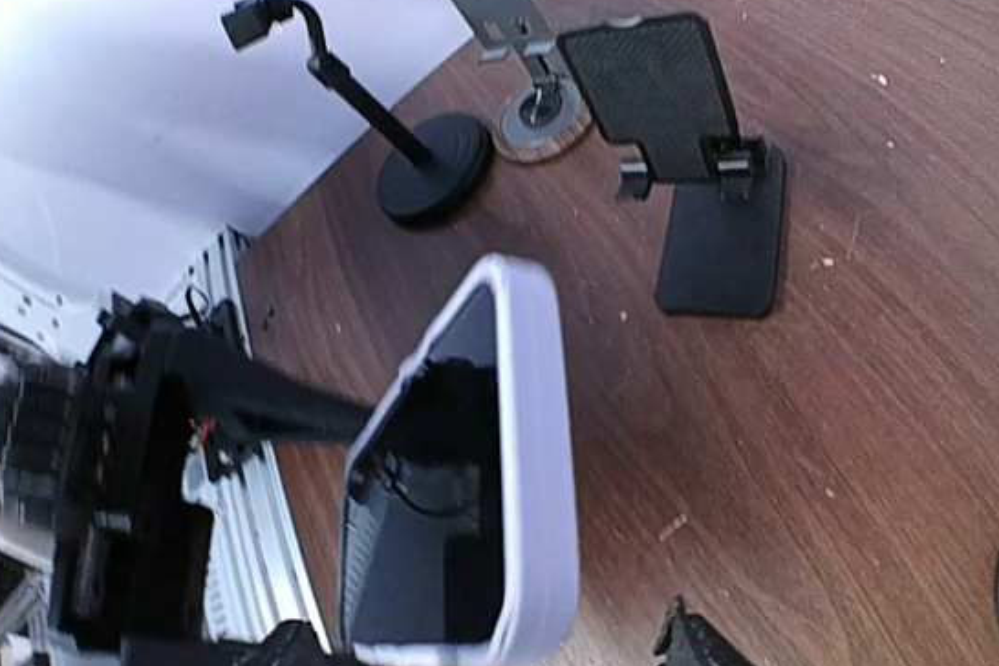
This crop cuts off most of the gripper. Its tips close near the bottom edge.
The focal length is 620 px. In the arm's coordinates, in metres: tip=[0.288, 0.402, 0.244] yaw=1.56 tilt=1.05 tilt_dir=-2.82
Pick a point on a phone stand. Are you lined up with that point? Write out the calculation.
Phone stand: pixel (648, 75)
Where the gripper would land, going straight down: (490, 652)
Offset right in the image ≈ 0.037 m
Offset up in the image ≈ 0.214 m
Image right, in the arm's axes = (cos(yaw), sin(yaw)) = (cos(1.56), sin(1.56)) = (0.011, 1.000)
Image up, in the arm's axes = (-sin(yaw), cos(yaw)) = (-1.000, 0.011)
Move = offset right × image right + offset up × image up = 0.037 × (0.011, 1.000) + 0.214 × (-1.000, 0.011) = (-0.214, 0.039) m
Goal = tip + move = (0.288, 0.402) + (-0.214, 0.039) = (0.074, 0.441) m
Distance to move = √((-0.214)² + 0.039²) = 0.218 m
Lined up (within 0.02 m)? 0.218 ≥ 0.02, so no
